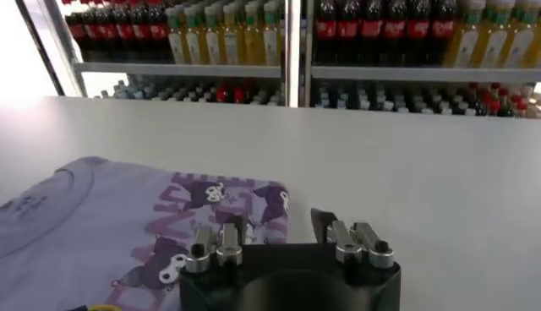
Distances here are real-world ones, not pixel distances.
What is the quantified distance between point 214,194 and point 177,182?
0.049 metres

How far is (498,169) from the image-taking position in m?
0.340

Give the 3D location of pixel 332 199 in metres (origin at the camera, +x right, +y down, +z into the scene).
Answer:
(0.064, 0.044, 0.305)

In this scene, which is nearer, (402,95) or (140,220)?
(140,220)

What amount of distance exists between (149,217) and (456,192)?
325mm

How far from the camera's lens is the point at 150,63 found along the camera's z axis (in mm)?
1099

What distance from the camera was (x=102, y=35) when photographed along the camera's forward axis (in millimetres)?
1084

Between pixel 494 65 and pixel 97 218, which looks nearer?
pixel 97 218

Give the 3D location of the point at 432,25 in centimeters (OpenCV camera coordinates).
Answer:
(49.2, -41.2, 86.1)

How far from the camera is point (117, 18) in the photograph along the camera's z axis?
1042 mm

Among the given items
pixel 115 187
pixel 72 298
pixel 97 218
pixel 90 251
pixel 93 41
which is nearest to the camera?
pixel 72 298

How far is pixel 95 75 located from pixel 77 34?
98.5cm

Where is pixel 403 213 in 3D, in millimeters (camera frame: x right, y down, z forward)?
(133, 56, 285)

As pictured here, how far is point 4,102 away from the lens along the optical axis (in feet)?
1.895

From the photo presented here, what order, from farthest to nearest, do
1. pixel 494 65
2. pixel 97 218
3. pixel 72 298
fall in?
pixel 494 65, pixel 97 218, pixel 72 298

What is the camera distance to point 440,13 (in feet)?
2.748

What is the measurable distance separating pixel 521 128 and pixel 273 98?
838 millimetres

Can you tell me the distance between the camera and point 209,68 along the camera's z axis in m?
1.048

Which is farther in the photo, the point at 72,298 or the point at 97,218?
the point at 97,218

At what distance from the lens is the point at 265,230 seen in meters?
0.242

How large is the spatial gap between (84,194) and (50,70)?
3.740ft

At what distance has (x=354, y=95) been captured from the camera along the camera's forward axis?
1.148 meters

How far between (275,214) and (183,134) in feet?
0.809
